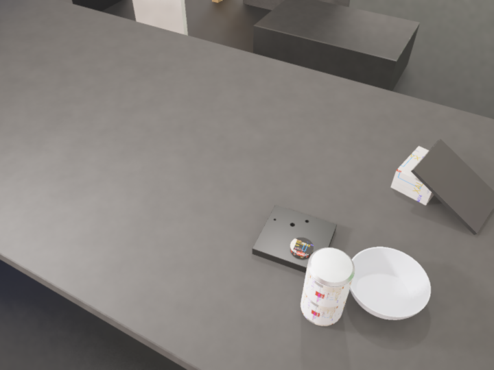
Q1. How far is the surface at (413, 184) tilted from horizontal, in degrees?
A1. 90 degrees

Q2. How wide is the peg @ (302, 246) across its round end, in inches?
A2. 1.6 inches

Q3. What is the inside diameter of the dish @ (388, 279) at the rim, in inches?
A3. 4.9 inches

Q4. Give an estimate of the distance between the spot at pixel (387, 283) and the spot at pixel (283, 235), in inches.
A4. 7.7 inches

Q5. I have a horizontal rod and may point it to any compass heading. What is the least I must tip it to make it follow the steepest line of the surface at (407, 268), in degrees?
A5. 63 degrees

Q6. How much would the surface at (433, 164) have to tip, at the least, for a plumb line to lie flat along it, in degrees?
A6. 64 degrees

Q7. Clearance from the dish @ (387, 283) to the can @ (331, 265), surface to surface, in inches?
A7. 0.4 inches

